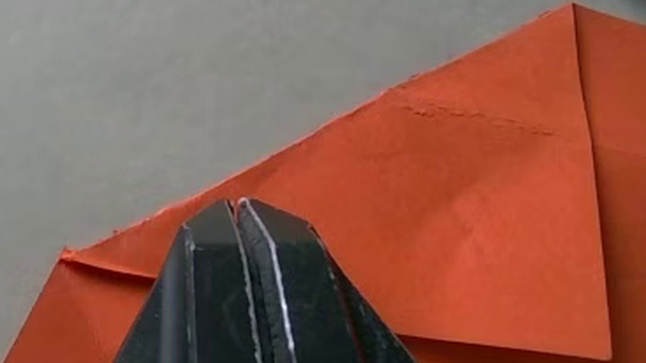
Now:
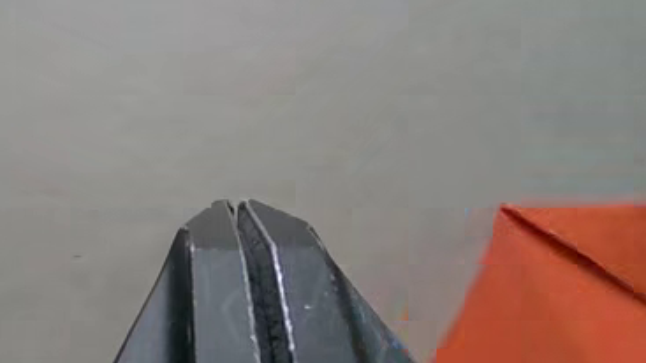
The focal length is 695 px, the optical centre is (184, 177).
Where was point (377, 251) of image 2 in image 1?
out of view
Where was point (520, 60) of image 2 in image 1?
[89, 13]
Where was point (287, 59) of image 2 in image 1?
out of view
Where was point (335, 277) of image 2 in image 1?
on the gripper
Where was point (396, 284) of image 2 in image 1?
out of view
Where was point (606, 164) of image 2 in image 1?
[214, 122]
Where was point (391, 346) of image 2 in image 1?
on the gripper
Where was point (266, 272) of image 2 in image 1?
on the gripper
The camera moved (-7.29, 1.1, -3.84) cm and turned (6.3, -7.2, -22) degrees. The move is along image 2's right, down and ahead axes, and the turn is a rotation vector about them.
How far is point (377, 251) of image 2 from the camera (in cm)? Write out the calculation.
Same point in image 1: out of view, so can't triangulate
Estimated depth ~ 13.4 cm
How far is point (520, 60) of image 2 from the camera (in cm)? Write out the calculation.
Same point in image 1: (89, 13)
Lens distortion: small
Without the rotation = (89, 13) rotated by (-6.3, 7.2, 22) degrees = (228, 84)
Parallax in x = 228 - 520 = -292 px
Pixels from centre = 228 - 184 = 44 px
Depth = (focal length * move right - pixels from centre * move ahead) / parallax = (695 * (-7.29) - 44 * (-3.84)) / (-292) = (-5066.55 - (-168.96)) / (-292) = -4897.59 / (-292) = 16.8 cm
